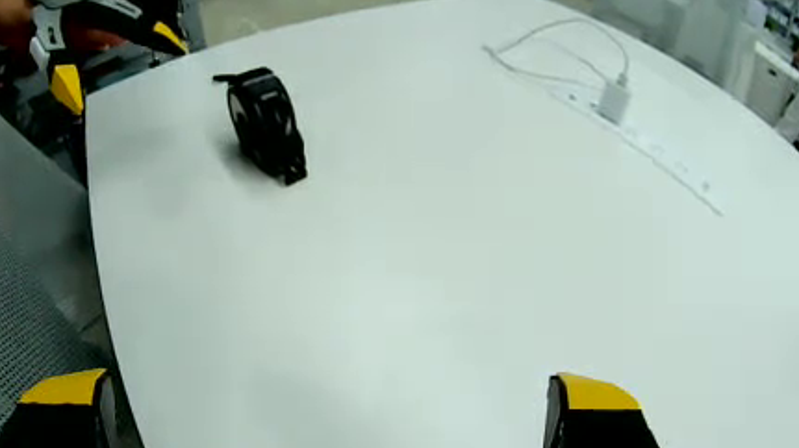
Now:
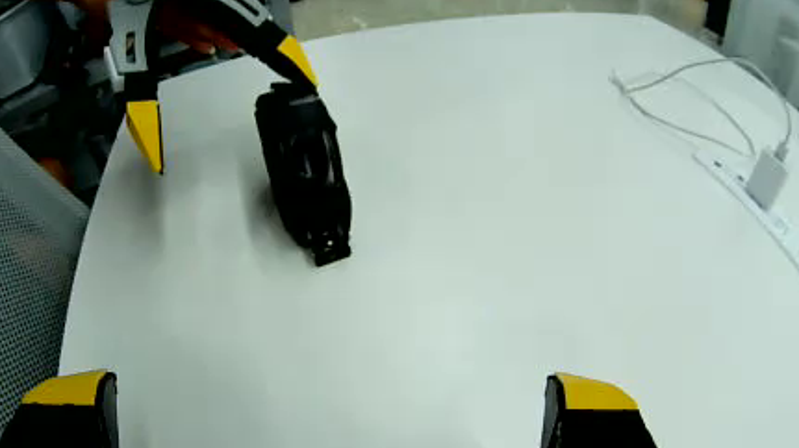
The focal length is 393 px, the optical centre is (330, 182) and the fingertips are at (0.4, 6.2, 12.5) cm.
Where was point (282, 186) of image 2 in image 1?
[258, 137]
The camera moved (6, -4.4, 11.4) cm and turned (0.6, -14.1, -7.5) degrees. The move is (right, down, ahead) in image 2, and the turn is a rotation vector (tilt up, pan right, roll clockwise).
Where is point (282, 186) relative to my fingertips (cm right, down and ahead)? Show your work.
Match in image 1: (258, 137)
Lens distortion: small
Without the rotation = (258, 137) rotated by (-0.6, 14.1, 7.5) degrees = (361, 139)
Parallax in x = 361 - 282 = 79 px
Pixels from centre = 361 - 330 = 31 px
Depth = (focal length * move right - pixels from centre * move ahead) / parallax = (393 * 6 - 31 * 11.4) / 79 = (2358 - 353.4) / 79 = 2004.6 / 79 = 25.4 cm
Right of the camera = (x - centre x) * depth / focal length = (282 - 330) * 25.4 / 393 = -3.1 cm
Down from the camera = (y - centre y) * depth / focal length = (186 - 182) * 25.4 / 393 = 0.3 cm
Offset = (right, down, depth) - fingertips = (-3.1, 0.3, 25.4) - (0.4, 6.2, 12.5) = (-3.5, -5.9, 12.9) cm
If I closed now, would that point be between the fingertips? no
